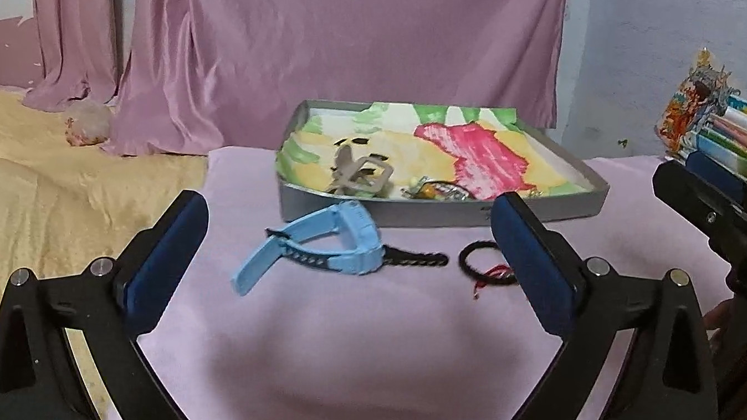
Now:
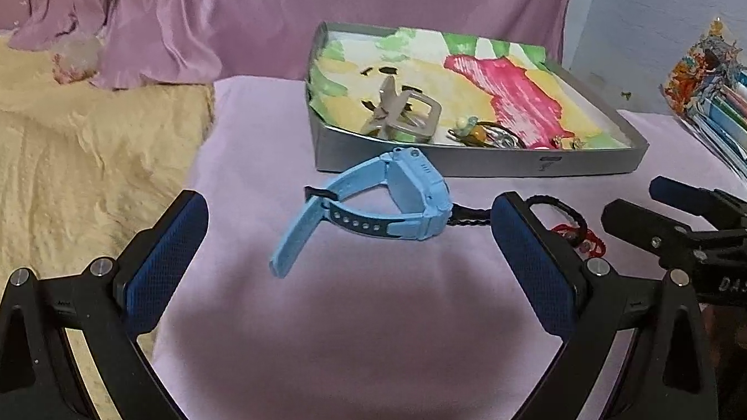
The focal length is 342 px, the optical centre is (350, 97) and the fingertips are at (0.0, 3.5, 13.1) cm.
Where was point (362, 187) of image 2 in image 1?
[315, 233]
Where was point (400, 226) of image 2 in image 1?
[338, 261]
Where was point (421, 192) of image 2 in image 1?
[355, 233]
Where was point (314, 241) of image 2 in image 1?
[274, 272]
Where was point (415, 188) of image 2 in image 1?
[351, 231]
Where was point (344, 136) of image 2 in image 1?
[300, 192]
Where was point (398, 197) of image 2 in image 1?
[345, 241]
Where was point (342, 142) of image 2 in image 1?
[300, 198]
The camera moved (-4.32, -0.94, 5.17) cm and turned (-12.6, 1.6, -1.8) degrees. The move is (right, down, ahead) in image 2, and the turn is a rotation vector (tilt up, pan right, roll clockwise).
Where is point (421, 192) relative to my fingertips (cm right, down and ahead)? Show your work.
Match in image 1: (355, 233)
Lens distortion: small
With the camera's turn undone = (355, 233) rotated by (12.6, -1.6, 1.8) degrees = (343, 152)
Disparity in x = 343 - 421 = -78 px
Pixels from centre = 343 - 350 = -7 px
Depth = (focal length × move right - pixels from centre × move ahead) / disparity = (342 × (-4.32) - (-7) × 5.17) / (-78) = (-1477.44 - (-36.19)) / (-78) = -1441.25 / (-78) = 18.5 cm
Right of the camera ≈ 4.0 cm
Down from the camera ≈ 5.3 cm
From the fingertips = (right, down, depth) - fingertips = (4.0, 5.3, 18.5) - (0.0, 3.5, 13.1) = (4.0, 1.8, 5.4) cm
Between the fingers? no
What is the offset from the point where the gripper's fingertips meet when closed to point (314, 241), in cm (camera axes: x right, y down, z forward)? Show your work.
Match in image 1: (274, 272)
Lens distortion: too large to triangulate
Estimated depth ≈ 17.7 cm
Right of the camera ≈ -2.0 cm
Down from the camera ≈ 8.0 cm
From the fingertips = (right, down, depth) - fingertips = (-2.0, 8.0, 17.7) - (0.0, 3.5, 13.1) = (-2.0, 4.5, 4.6) cm
Between the fingers? no
